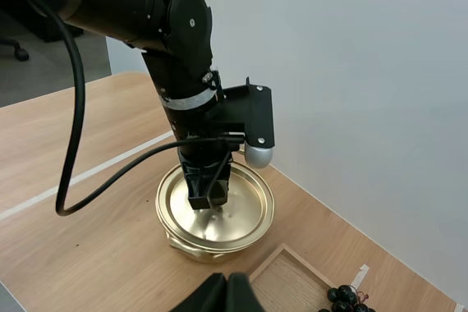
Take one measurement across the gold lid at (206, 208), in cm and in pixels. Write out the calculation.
Physical size ~ 16.6 cm
Edges: (157, 211), (273, 204)
Size in pixels = sqrt((273 - 157)**2 + (211 - 204)**2) = 116 px
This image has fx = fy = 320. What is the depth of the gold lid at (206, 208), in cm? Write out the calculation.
Distance from the camera = focal length * physical size / size in pixels = 320 * 16.6 / 116 = 45.8 cm
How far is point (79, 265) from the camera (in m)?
0.426
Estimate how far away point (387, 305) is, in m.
0.505
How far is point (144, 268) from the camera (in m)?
0.447
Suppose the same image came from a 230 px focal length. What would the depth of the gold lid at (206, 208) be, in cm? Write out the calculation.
Distance from the camera = focal length * physical size / size in pixels = 230 * 16.6 / 116 = 32.9 cm
